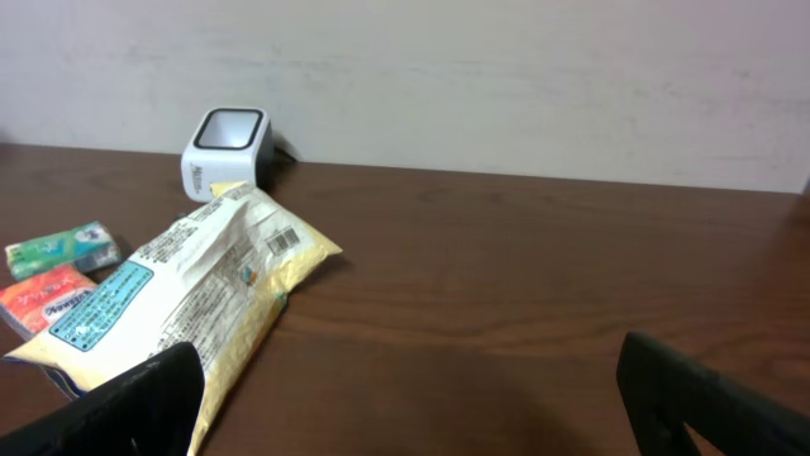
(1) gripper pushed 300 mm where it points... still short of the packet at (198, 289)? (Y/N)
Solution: N
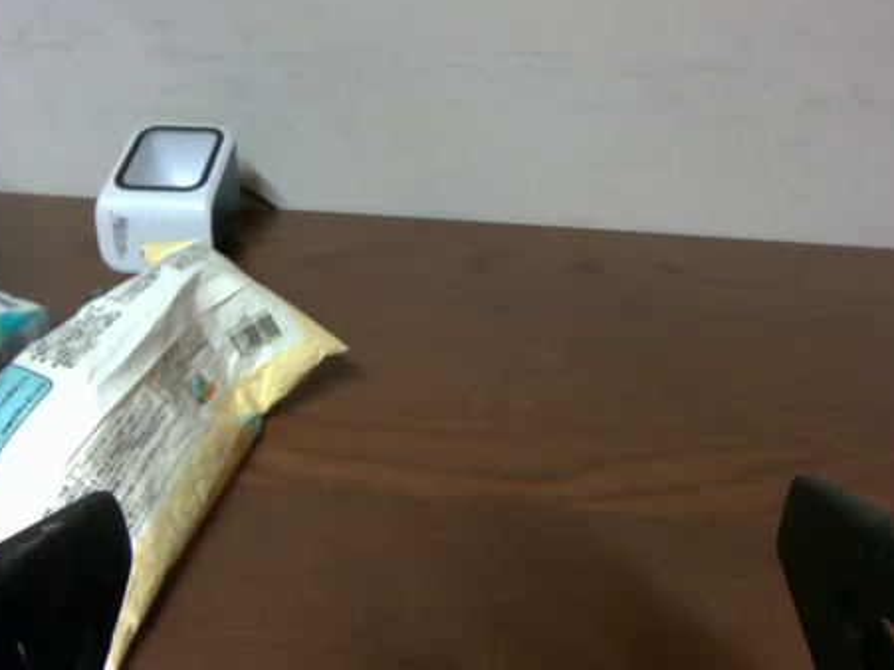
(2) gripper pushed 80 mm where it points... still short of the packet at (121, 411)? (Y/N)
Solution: Y
